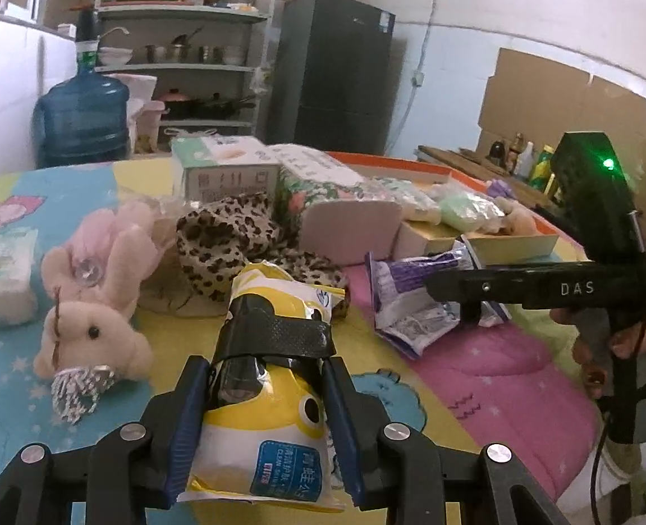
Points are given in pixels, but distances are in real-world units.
I'm wondering how far the spot at [261, 375] is from the spot at [282, 4]. -> around 251 cm
What's the z-distance of the spot at [40, 123] from the camera? -> around 63 cm
I want to know how far the spot at [388, 185] is from the camera. -> around 37 cm
how far the spot at [388, 185] from the spot at [40, 123] -> around 89 cm
Distance, the spot at [25, 428] to the spot at [184, 78]? -> around 226 cm
For the spot at [282, 4] and the spot at [261, 375], whose distance to the camera is larger? -> the spot at [282, 4]
